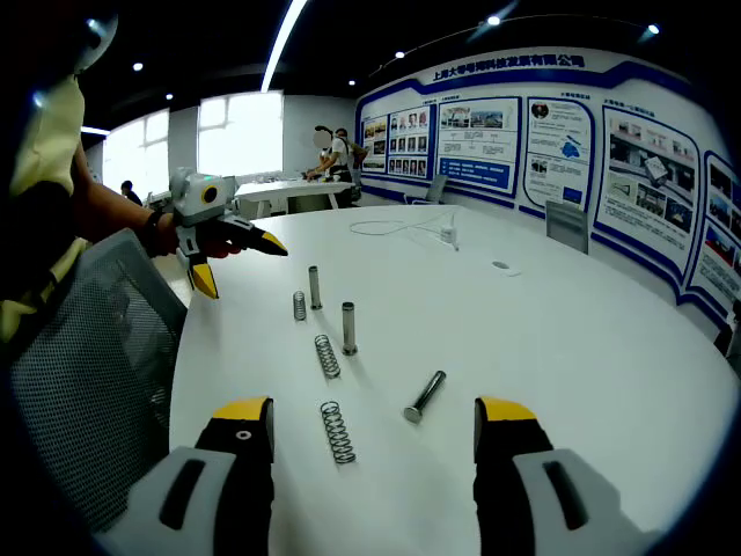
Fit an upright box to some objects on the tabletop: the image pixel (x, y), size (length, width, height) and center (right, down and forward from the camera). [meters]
- metal pin: [413, 412], [0.059, 0.013, 0.016], [0.050, 0.101, 0.189] m

